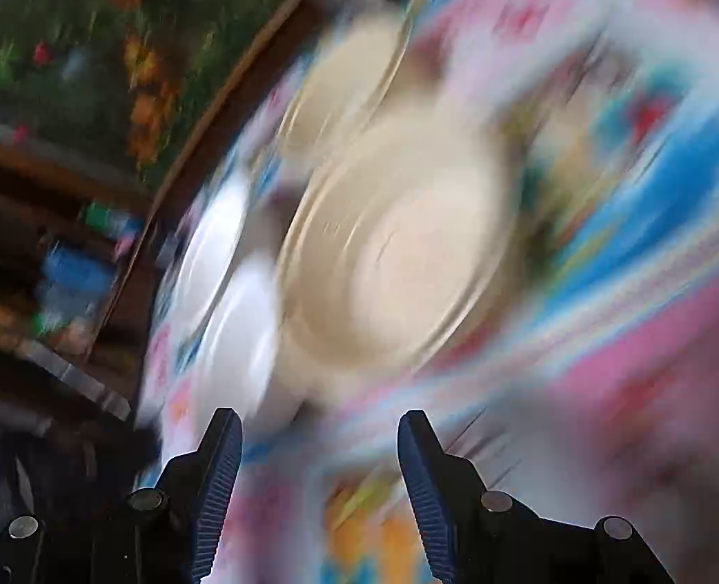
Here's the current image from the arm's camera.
Does this frame include the white bowls? Answer: Yes
